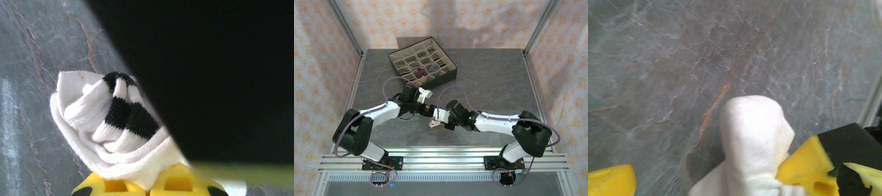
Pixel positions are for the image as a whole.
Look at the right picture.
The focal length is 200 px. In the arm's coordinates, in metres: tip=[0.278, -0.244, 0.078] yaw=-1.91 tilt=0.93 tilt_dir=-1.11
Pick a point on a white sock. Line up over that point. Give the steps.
White sock: pixel (751, 140)
Spot straight below the gripper: (671, 160)
Gap right in the picture ≈ 0.023 m
Gap up in the picture ≈ 0.014 m
Picture right, in the arm's axes = (cos(yaw), sin(yaw)) = (cos(-1.91), sin(-1.91)) = (-0.333, -0.943)
Picture up, in the arm's axes = (-sin(yaw), cos(yaw)) = (0.943, -0.333)
Move = gap right * picture right + gap up * picture up = 0.023 * (-0.333, -0.943) + 0.014 * (0.943, -0.333) = (0.006, -0.026) m
Target = tip + move = (0.278, -0.244) + (0.006, -0.026) = (0.284, -0.270) m
Distance to move = sqrt(0.006^2 + (-0.026)^2) = 0.027 m
Lined up to begin with (within 0.02 m)? 0.027 >= 0.02, so no
